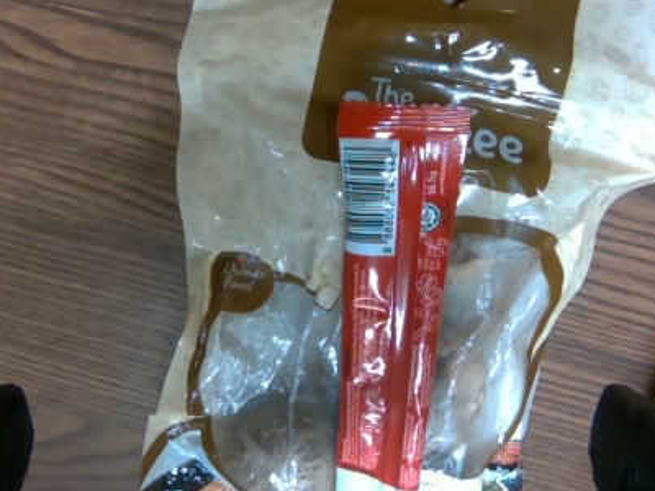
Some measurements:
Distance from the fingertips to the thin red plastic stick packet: 8 cm.
